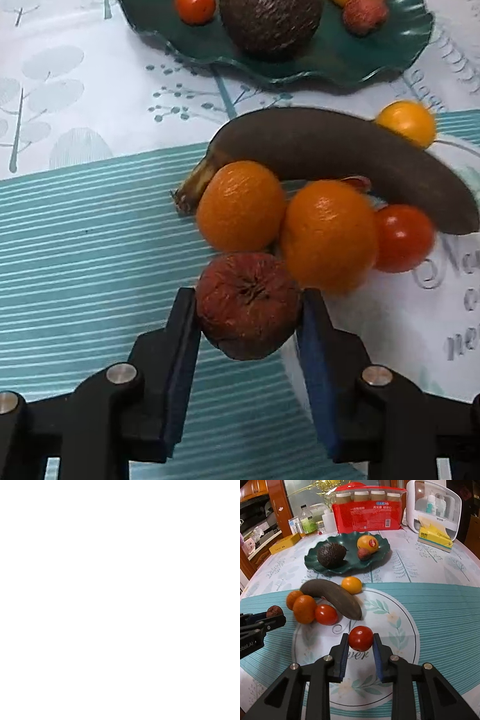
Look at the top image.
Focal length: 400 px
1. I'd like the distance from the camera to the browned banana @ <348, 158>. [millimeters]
Roughly 178 mm.
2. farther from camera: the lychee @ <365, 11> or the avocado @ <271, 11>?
The lychee, by depth.
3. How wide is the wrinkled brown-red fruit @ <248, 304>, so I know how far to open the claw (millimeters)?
My estimate is 30 mm.
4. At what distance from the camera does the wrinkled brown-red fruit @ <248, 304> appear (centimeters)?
It's about 10.4 cm away.
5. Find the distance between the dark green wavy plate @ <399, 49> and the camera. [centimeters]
Its depth is about 24.0 cm.
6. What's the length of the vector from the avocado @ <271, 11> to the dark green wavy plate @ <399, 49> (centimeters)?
Around 10.1 cm.
